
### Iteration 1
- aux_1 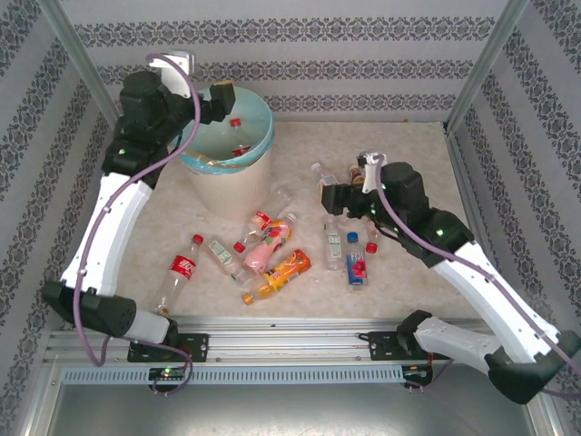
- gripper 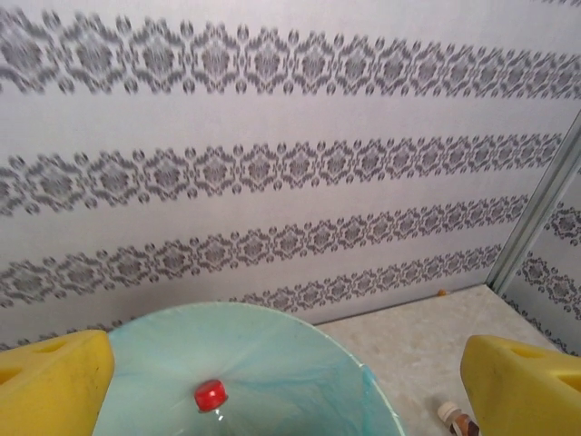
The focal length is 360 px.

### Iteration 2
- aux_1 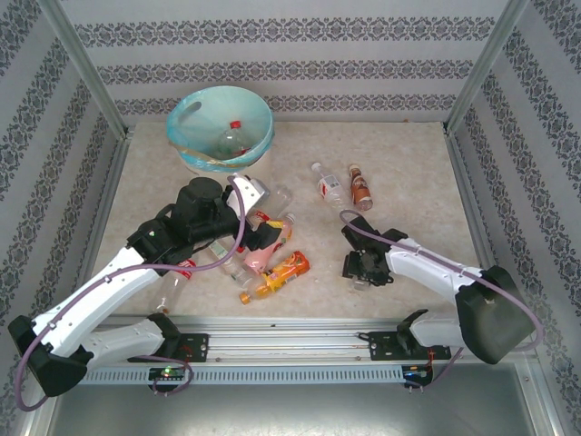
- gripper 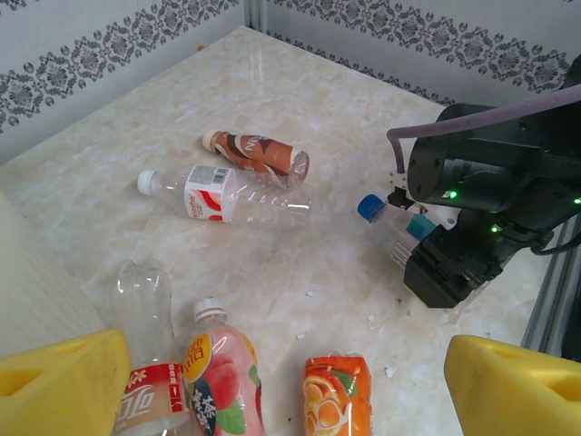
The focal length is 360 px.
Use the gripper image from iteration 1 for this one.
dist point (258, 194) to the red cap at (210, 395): 10 inches
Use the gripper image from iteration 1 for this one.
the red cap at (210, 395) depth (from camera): 14 inches
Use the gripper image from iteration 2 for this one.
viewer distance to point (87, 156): 21 inches
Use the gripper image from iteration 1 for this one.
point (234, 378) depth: 14 inches
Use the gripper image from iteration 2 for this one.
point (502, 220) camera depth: 11 inches
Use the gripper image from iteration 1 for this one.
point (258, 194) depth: 20 inches
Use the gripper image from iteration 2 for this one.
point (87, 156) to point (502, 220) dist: 22 inches
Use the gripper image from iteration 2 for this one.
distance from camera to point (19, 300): 8 inches
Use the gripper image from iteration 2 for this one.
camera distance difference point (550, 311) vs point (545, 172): 7 inches
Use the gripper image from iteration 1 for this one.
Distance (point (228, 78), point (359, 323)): 21 inches
